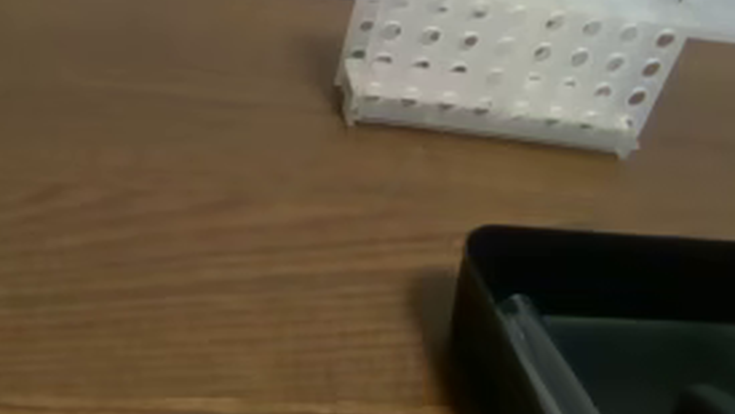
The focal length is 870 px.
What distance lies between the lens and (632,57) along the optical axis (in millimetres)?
507

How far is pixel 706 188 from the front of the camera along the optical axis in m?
0.545

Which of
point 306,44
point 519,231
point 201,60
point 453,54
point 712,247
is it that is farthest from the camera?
point 306,44

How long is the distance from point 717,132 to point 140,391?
45.0cm

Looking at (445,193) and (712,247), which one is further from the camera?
(445,193)

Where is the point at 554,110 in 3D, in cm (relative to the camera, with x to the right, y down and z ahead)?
(10.7, -5.7, 52.3)

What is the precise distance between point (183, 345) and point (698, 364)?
224mm

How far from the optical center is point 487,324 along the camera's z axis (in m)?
0.341

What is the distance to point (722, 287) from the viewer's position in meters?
0.417

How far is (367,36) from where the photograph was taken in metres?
0.478

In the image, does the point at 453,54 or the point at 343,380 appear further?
the point at 453,54

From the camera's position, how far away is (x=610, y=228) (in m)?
0.485

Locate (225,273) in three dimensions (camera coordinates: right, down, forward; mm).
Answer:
(-62, 28, 371)

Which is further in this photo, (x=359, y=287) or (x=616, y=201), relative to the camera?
(x=616, y=201)

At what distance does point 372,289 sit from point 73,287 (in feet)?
0.425

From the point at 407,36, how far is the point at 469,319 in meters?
0.180

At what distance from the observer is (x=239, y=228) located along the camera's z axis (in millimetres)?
399

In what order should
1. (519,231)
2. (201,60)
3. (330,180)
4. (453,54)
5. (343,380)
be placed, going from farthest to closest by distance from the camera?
(201,60)
(453,54)
(330,180)
(519,231)
(343,380)

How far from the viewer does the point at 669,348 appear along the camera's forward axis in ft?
1.340

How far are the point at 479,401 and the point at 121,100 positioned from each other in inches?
9.69

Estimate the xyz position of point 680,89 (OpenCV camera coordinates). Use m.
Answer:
(0.222, -0.087, 0.658)

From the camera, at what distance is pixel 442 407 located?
13.66 inches

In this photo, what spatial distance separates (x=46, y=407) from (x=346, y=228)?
172 millimetres
